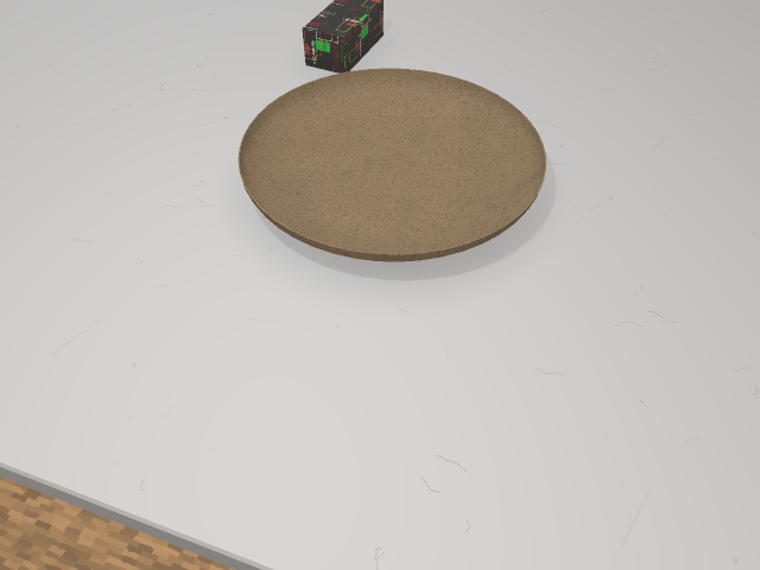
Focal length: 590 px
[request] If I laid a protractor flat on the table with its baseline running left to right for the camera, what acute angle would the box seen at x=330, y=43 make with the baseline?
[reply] About 66°.
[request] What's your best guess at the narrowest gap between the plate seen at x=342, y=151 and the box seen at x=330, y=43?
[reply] About 6 centimeters.
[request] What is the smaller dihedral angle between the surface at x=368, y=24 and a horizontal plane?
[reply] About 89°.
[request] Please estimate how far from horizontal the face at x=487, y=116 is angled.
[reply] About 33°.
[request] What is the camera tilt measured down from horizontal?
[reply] About 49°.
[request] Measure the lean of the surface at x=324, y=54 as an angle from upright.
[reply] About 0°.
